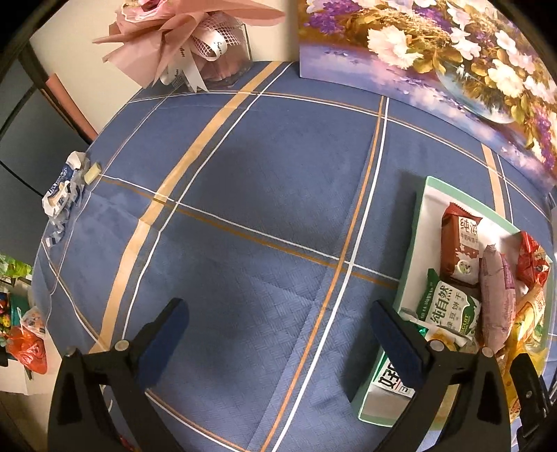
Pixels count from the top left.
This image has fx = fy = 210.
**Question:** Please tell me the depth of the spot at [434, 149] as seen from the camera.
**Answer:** 21.1 centimeters

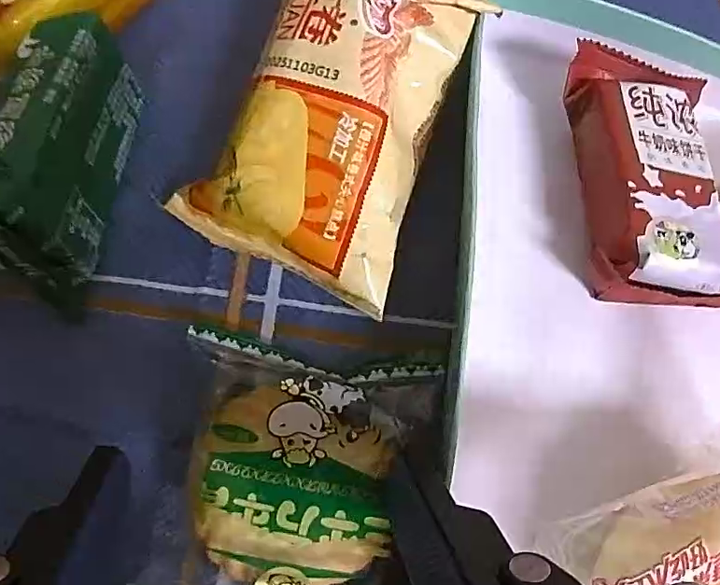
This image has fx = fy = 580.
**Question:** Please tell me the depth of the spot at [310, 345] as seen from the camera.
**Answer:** 14.7 centimeters

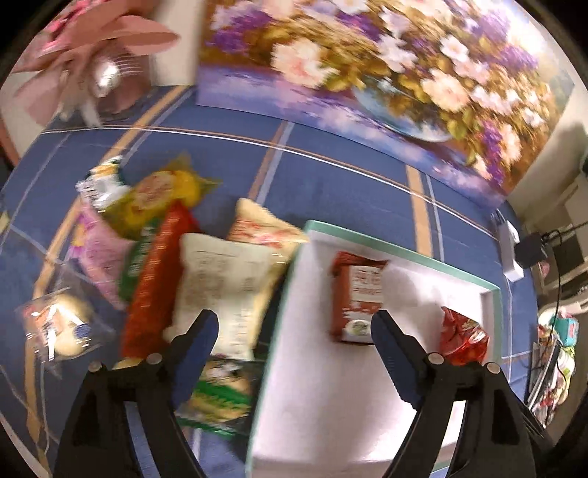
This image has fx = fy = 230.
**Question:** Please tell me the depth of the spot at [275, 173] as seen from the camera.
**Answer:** 24.2 centimeters

